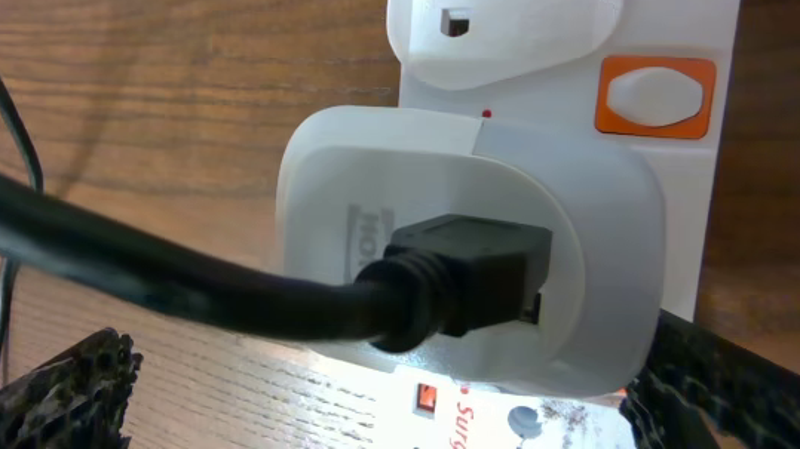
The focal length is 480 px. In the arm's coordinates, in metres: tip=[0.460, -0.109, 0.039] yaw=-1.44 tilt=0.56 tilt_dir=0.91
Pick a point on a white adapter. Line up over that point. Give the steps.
White adapter: pixel (564, 12)
Where the gripper would land: (421, 292)
Offset right in the image ≈ 0.037 m
Offset up in the image ≈ 0.068 m
Image right, in the arm's axes = (cos(yaw), sin(yaw)) = (cos(-1.44), sin(-1.44)) = (0.130, -0.991)
Image up, in the arm's axes = (-sin(yaw), cos(yaw)) = (0.991, 0.130)
Move = offset right × image right + offset up × image up = 0.037 × (0.130, -0.991) + 0.068 × (0.991, 0.130) = (0.072, -0.028) m
Target = tip + move = (0.460, -0.109) + (0.072, -0.028) = (0.532, -0.137) m
Distance to move = √(0.072² + (-0.028)²) = 0.077 m
Lined up before the move (within 0.02 m)? 0.077 ≥ 0.02, so no
